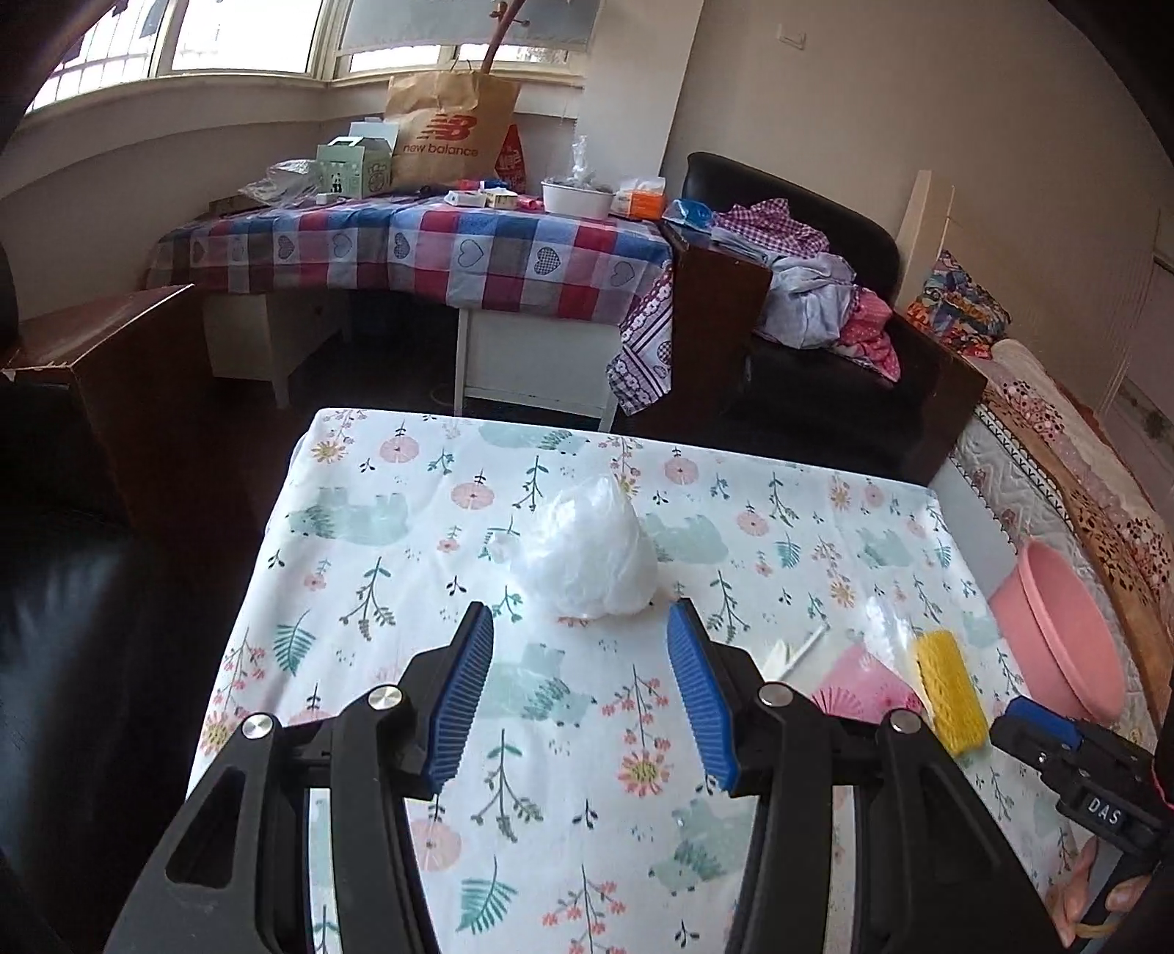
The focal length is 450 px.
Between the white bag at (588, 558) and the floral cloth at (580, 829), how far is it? Around 0.11 m.
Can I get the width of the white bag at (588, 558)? Looks like 0.06 m.
